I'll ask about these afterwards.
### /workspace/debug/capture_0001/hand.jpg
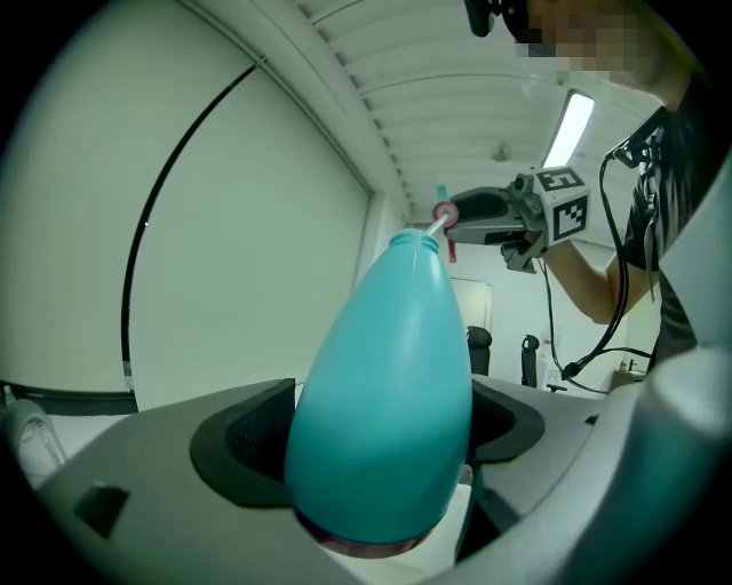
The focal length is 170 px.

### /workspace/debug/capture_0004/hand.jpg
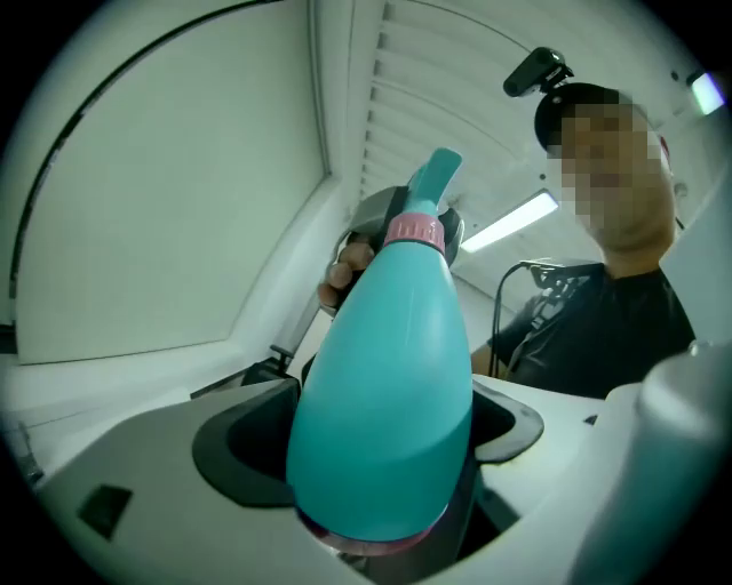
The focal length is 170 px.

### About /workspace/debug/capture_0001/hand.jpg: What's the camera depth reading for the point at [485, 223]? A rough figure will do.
0.2 m

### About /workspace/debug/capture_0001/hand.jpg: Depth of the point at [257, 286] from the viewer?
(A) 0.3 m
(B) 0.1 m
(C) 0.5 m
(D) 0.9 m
D

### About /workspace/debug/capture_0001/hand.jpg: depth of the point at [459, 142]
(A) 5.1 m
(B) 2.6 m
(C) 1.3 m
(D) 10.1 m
C

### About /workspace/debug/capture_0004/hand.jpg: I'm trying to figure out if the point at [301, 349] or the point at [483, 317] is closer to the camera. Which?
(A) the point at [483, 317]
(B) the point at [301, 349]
B

